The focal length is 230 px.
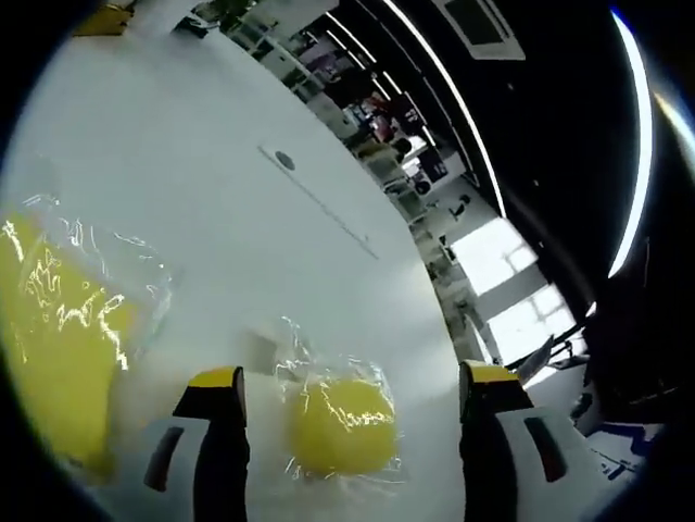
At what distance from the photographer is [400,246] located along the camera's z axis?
2.265ft

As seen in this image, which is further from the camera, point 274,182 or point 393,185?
point 393,185

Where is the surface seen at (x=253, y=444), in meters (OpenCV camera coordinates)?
(-0.056, 0.105, 0.092)

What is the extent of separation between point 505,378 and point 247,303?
162 millimetres

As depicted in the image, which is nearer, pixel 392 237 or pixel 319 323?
pixel 319 323

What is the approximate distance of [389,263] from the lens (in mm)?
491

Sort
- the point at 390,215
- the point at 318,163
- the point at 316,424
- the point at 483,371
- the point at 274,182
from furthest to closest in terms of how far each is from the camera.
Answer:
the point at 390,215
the point at 318,163
the point at 274,182
the point at 316,424
the point at 483,371

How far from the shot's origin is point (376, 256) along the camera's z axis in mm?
443

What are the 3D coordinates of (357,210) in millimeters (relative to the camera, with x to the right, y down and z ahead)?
(13, -112, 502)

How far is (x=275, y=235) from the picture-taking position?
0.22 m

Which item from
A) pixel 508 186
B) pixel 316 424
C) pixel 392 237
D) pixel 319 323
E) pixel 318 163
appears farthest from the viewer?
pixel 508 186

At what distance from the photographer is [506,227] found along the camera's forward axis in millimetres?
4761

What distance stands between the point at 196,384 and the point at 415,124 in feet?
11.73

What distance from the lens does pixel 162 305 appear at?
0.309 feet

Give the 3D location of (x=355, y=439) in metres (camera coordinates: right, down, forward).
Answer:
(0.002, 0.110, 0.110)

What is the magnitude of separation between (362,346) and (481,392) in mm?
182

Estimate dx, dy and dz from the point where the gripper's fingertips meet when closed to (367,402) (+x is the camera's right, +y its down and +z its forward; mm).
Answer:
(14, 48, 14)

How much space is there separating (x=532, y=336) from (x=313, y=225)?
4.98 m

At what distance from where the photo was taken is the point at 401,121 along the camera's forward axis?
111.07 inches

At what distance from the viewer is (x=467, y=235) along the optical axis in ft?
17.51

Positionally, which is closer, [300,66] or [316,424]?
[316,424]

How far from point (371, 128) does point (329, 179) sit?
2.95 meters

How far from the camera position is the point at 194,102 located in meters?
0.19

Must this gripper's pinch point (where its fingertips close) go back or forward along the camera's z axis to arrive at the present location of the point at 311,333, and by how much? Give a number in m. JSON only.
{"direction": "forward", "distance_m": 0.065}

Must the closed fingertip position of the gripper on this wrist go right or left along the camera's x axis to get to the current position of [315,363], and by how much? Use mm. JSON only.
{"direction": "left", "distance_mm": 27}

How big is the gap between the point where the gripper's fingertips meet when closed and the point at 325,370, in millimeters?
70

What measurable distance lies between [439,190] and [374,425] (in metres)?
7.24
